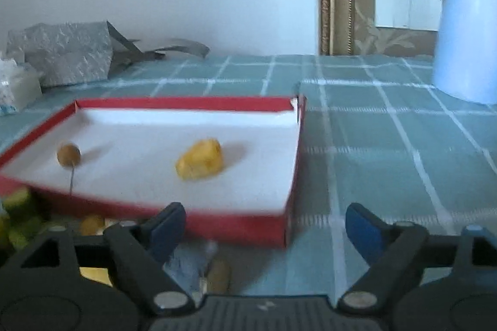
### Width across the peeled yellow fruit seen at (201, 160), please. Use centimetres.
I'd put it at 4.4 cm.

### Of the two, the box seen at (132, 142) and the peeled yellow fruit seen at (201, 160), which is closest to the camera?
The nearer one is the peeled yellow fruit.

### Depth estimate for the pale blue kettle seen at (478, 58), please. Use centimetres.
I'd estimate 40.7 cm.

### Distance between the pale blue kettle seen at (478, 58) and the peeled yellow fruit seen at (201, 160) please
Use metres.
~0.424 m

